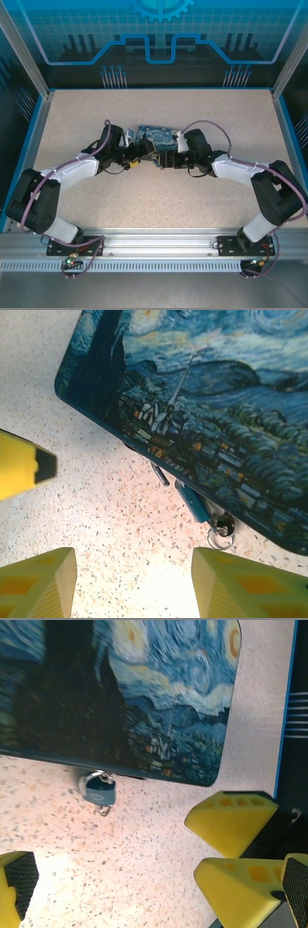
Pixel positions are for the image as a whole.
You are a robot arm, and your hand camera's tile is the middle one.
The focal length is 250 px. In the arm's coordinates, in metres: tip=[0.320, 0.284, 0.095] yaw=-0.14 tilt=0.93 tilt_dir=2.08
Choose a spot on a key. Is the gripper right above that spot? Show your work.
Key: pixel (222, 527)
Going straight down, the gripper lands at: (219, 545)
Offset right in the image ≈ 0.003 m
Offset up in the image ≈ 0.012 m
Image right, in the arm's axes = (cos(yaw), sin(yaw)) = (cos(-0.14), sin(-0.14)) = (0.990, -0.140)
Image up, in the arm's axes = (-sin(yaw), cos(yaw)) = (0.140, 0.990)
Move = offset right × image right + offset up × image up = 0.003 × (0.990, -0.140) + 0.012 × (0.140, 0.990) = (0.005, 0.011) m
Target = tip + move = (0.320, 0.284) + (0.005, 0.011) = (0.325, 0.295) m
Distance to move = √(0.005² + 0.011²) = 0.012 m
Lined up (within 0.02 m)? 0.012 < 0.02, so yes
